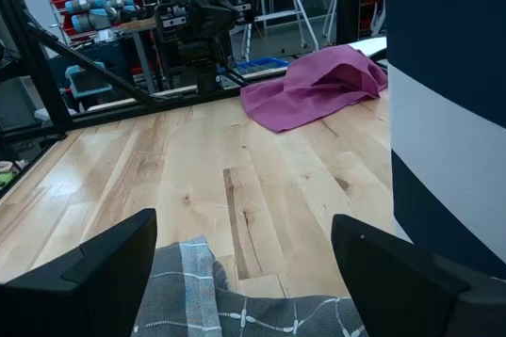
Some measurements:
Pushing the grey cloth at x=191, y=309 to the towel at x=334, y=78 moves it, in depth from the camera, farther
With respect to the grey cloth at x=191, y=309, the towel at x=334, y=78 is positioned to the right in the frame.
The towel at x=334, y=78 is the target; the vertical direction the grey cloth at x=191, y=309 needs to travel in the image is up.
